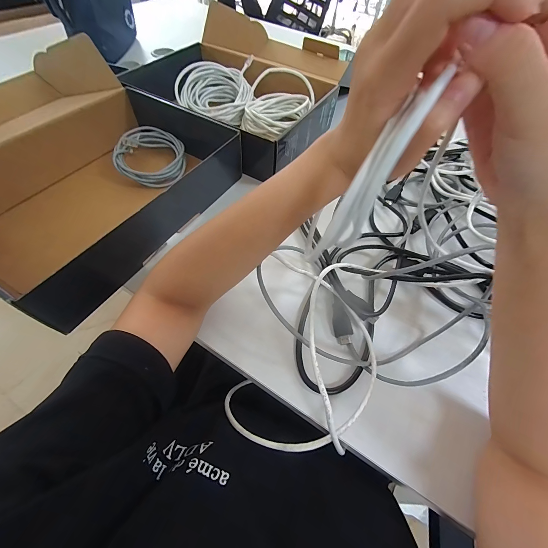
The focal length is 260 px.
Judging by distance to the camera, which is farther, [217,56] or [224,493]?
[217,56]

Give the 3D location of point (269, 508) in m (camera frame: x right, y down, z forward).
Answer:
(-0.004, 0.175, 0.196)

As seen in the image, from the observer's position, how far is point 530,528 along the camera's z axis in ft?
0.579

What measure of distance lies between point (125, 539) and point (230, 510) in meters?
0.066

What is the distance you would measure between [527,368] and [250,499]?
22.2 centimetres

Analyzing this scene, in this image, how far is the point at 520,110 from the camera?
11.9 centimetres

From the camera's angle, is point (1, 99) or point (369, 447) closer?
point (369, 447)

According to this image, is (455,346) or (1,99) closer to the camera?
(455,346)

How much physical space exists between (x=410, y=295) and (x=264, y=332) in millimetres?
193

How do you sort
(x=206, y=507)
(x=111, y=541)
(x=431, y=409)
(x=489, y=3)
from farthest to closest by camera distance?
(x=431, y=409) > (x=206, y=507) > (x=111, y=541) > (x=489, y=3)

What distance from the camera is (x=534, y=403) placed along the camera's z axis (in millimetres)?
184

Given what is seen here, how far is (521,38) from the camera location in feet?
0.345

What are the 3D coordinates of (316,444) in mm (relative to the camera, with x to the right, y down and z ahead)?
(37, 148, 229)

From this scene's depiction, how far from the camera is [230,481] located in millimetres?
203

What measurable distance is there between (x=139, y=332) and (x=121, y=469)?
0.314 ft

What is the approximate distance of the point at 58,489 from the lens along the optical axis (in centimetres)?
15.0

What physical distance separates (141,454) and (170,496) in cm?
3.5

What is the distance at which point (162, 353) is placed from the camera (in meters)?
0.229

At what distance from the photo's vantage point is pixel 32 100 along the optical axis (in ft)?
1.902

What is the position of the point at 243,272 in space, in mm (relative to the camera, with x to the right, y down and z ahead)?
(-31, -2, 264)

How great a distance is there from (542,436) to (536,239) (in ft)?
0.464

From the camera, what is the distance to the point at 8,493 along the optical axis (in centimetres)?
14.1

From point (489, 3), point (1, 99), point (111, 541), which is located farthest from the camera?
point (1, 99)
